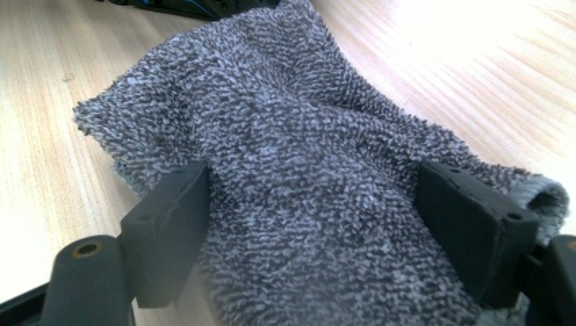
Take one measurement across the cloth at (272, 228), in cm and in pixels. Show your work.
True size ≈ 8.8 cm
Opposite edges: (217, 305), (375, 88)
Size in pixels = √((375 − 217)² + (305 − 88)²) = 268 px
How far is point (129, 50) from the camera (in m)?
0.154
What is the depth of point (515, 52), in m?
0.158
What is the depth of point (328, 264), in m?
0.076
